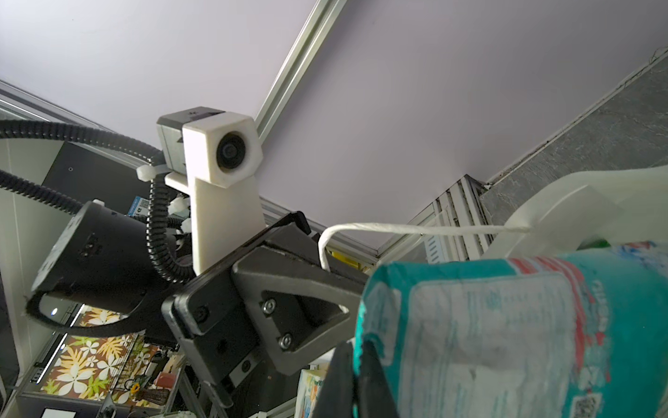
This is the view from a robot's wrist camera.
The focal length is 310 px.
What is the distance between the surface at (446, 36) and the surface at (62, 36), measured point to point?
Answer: Close to 53.0 cm.
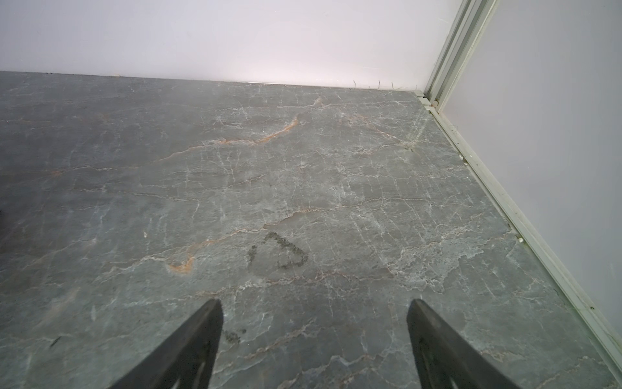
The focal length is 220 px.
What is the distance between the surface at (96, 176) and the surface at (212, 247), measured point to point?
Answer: Close to 15.5 cm.
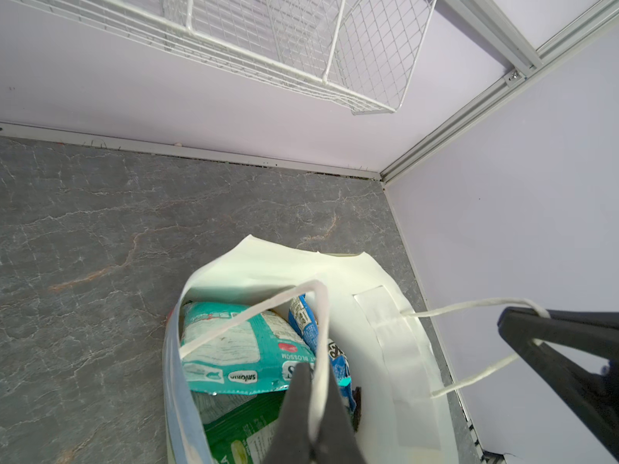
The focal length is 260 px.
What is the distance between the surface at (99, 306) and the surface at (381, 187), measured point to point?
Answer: Close to 67.4 cm.
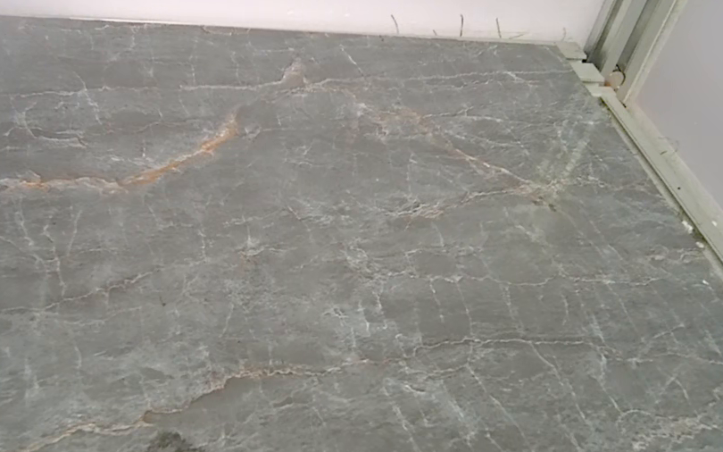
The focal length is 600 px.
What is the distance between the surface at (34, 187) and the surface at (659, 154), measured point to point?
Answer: Close to 33.8 cm.
